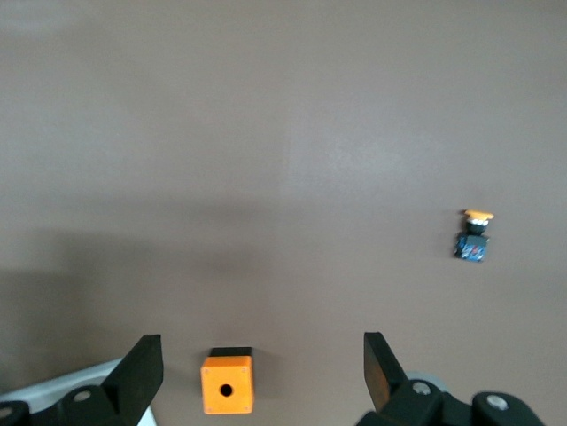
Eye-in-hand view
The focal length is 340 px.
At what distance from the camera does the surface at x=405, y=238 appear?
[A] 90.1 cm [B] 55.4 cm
B
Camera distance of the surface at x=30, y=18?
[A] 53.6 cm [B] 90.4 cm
A
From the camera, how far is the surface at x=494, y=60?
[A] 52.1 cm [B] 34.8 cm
A
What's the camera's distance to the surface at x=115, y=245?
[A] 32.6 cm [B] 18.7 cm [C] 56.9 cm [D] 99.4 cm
C
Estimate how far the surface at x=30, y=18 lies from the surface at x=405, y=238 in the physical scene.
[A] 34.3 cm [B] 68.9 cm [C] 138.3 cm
B
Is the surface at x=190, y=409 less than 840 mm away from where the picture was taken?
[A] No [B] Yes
B
